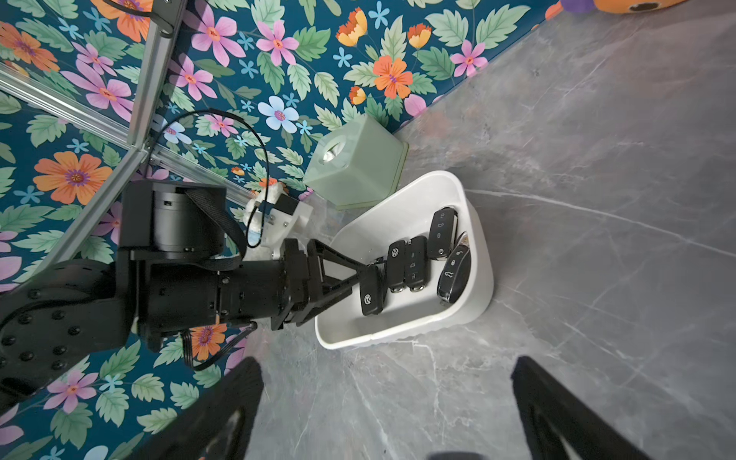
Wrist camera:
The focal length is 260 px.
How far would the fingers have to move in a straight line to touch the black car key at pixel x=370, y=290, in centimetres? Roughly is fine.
26cm
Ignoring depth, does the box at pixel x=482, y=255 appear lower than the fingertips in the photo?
no
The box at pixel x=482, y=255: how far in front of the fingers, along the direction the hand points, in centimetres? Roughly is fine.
14cm
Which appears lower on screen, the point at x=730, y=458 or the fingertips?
the point at x=730, y=458
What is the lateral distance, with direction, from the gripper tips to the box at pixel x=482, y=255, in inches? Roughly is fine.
4in to the right
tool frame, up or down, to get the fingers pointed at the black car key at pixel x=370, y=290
down
